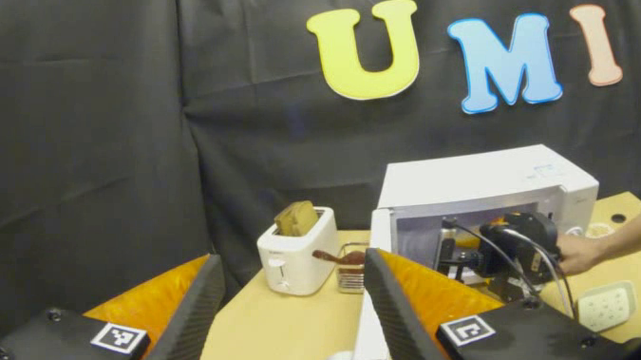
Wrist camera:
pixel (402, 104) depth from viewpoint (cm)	83.5
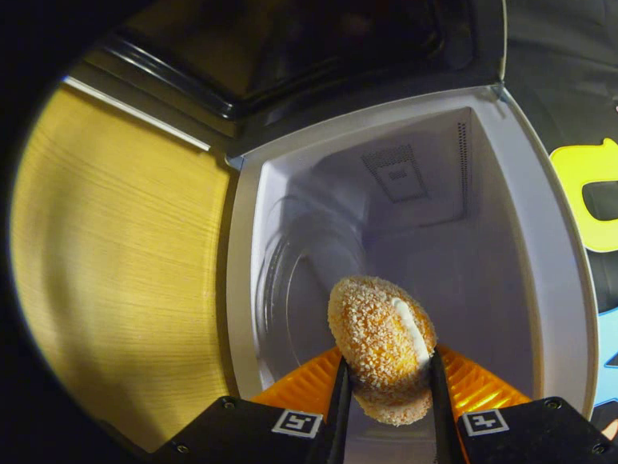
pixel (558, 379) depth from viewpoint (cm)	5.6
